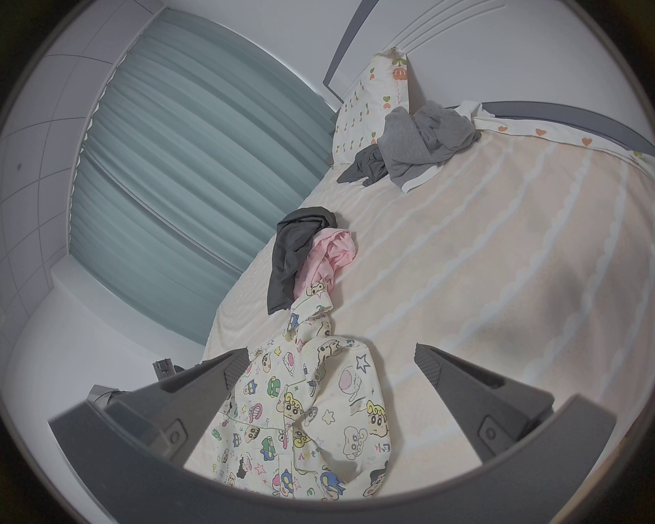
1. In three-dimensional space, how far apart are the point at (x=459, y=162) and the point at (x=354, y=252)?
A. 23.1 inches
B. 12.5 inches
B
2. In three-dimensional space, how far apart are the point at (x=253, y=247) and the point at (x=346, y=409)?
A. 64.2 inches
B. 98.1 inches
A
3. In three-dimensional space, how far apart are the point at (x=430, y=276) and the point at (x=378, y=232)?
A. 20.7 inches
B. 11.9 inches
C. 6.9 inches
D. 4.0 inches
C
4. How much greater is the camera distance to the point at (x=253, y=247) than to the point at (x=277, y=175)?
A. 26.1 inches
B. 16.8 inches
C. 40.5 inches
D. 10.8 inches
D
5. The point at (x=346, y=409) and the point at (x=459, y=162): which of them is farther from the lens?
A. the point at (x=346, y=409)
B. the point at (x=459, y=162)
B
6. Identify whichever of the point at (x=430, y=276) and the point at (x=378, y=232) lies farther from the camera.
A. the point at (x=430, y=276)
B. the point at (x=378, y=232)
B
